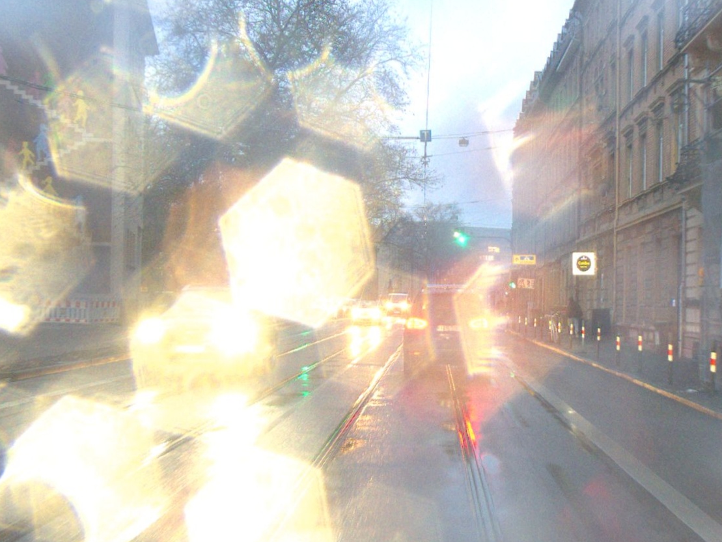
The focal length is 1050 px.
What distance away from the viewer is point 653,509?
7627 mm

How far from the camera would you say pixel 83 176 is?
46021mm

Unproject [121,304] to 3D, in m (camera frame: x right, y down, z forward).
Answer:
(-10.09, 1.37, 45.67)

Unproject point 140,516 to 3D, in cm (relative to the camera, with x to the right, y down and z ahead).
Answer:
(-150, 160, 733)

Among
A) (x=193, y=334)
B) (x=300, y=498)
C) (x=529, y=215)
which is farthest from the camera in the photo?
(x=529, y=215)

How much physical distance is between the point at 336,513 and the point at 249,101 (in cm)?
4111

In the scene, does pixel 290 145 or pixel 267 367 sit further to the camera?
pixel 290 145

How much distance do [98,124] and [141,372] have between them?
2870 cm

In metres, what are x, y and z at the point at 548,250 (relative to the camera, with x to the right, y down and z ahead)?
(10.98, -1.15, 61.03)

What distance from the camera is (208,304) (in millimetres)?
19622

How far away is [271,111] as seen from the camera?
41.4 metres

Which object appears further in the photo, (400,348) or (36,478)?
(400,348)

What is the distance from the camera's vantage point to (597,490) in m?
8.27

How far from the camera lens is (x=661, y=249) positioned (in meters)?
33.2

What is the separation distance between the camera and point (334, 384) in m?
18.3

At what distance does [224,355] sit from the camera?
19.6m

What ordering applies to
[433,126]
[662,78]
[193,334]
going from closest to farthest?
[193,334] → [433,126] → [662,78]

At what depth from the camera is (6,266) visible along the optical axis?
45662 millimetres

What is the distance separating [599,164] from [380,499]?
39.1 metres

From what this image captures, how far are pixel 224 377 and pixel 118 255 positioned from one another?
2782 cm

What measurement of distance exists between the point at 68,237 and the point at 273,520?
40455mm

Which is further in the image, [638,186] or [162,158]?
[162,158]

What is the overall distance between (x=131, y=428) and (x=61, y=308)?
31810 mm
